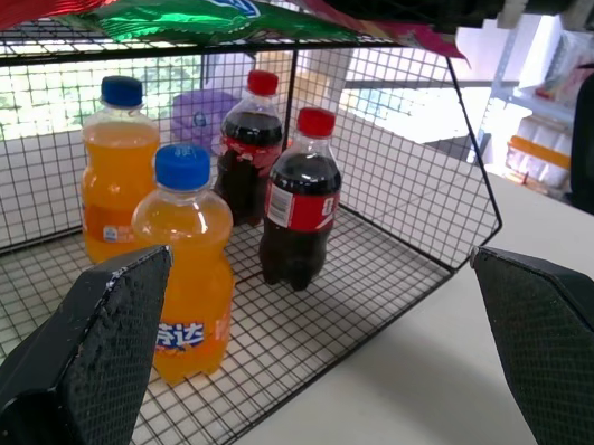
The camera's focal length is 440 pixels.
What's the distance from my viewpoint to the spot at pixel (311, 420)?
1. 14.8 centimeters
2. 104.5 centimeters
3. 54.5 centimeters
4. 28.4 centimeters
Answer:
4.
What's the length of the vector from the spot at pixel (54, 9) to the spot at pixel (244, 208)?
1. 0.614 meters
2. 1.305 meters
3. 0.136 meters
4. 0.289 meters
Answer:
4.
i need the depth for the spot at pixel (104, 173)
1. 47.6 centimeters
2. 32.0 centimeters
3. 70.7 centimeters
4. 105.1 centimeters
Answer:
2.
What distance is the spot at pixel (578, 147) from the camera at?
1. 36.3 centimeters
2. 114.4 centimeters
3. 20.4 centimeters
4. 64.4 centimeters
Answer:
2.
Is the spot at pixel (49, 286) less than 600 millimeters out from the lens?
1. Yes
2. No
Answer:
1.
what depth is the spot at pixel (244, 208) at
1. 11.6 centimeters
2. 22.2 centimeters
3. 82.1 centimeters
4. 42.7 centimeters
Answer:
4.
